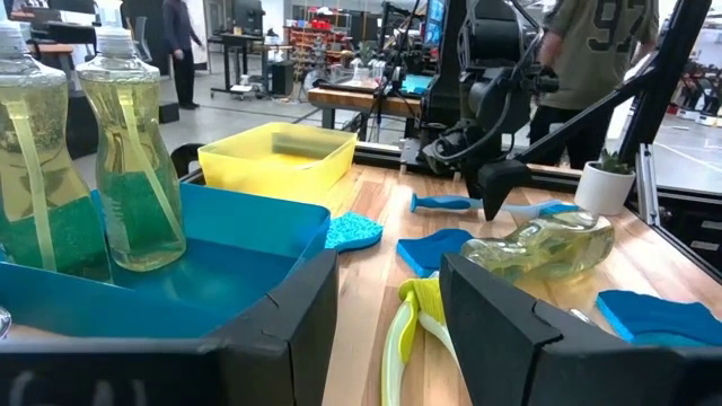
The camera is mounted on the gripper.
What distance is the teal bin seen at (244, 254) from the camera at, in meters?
0.42
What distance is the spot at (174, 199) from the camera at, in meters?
0.39
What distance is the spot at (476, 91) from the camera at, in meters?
0.44
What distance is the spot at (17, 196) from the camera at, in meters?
0.28
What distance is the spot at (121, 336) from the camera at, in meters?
0.27
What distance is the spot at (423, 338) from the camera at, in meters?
0.32
